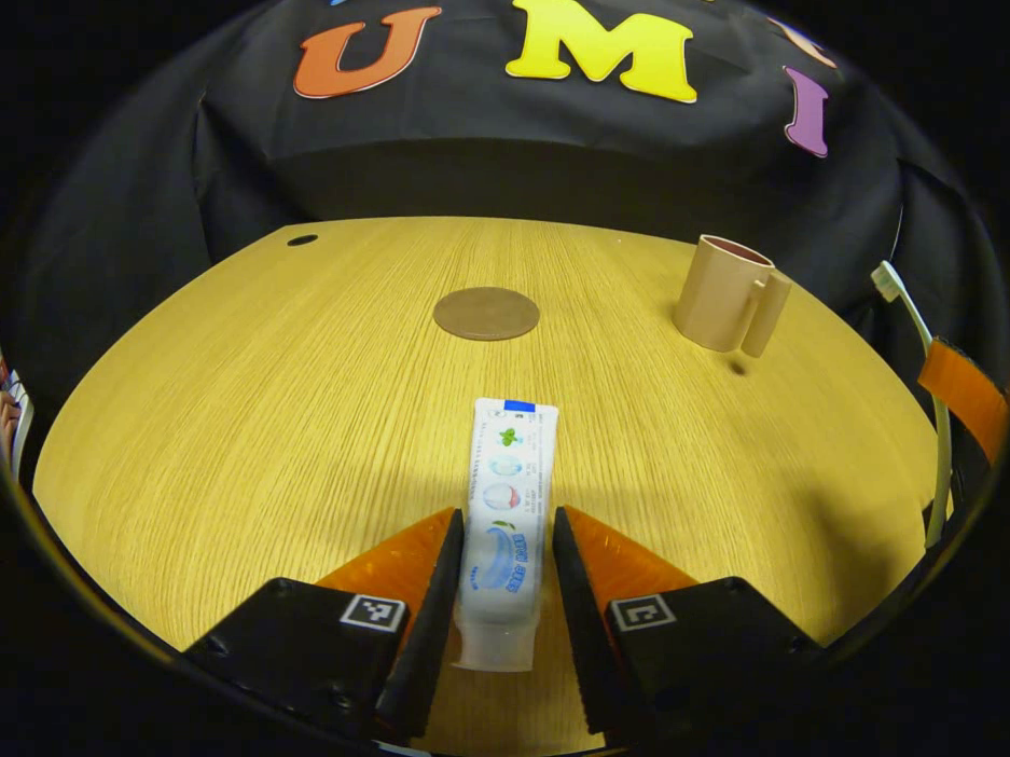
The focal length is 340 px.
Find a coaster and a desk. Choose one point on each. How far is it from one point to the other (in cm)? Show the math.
Coaster: at (486, 313), depth: about 28.5 cm
Desk: at (259, 412), depth: about 17.4 cm
Offset across the image: about 16.3 cm
Depth offset = 28.5 - 17.4 = 11.1 cm
Distance = sqrt(offset across the image^2 + depth offset^2) = sqrt(16.3^2 + 11.1^2) = 19.7 cm
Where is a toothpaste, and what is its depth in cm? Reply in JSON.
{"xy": [503, 520], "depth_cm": 12.3}
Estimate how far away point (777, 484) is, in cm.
16.1
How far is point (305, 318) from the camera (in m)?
0.26
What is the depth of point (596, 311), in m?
0.31
